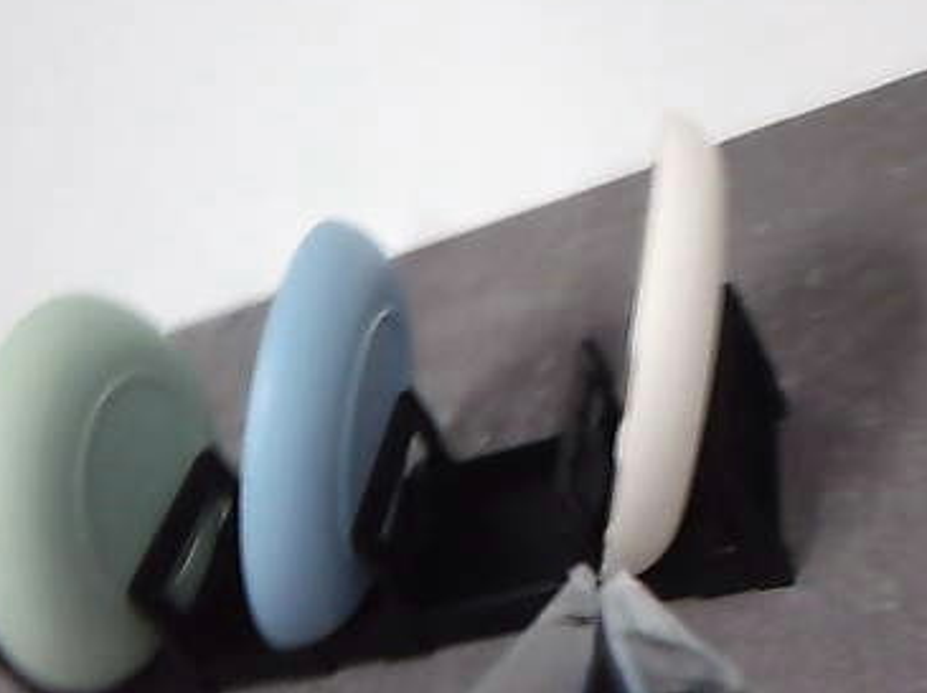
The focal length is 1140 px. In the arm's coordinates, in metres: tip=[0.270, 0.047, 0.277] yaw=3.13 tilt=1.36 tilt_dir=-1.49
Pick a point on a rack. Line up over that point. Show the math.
Rack: at (509, 519)
Going straight down, the gripper lands: below the picture
Error right in the picture ≈ -0.147 m
Error up in the picture ≈ 0.343 m
Picture right, in the arm's axes = (cos(yaw), sin(yaw)) = (cos(3.13), sin(3.13)) = (-1.000, 0.012)
Picture up, in the arm's axes = (-sin(yaw), cos(yaw)) = (-0.012, -1.000)
Move = error right × picture right + error up × picture up = -0.147 × (-1.000, 0.012) + 0.343 × (-0.012, -1.000) = (0.143, -0.345) m
Target = tip + move = (0.270, 0.047) + (0.143, -0.345) = (0.413, -0.298) m
Distance to move = √(0.143² + (-0.345)²) = 0.373 m
Lined up to begin with (within 0.02 m)? 0.373 ≥ 0.02, so no
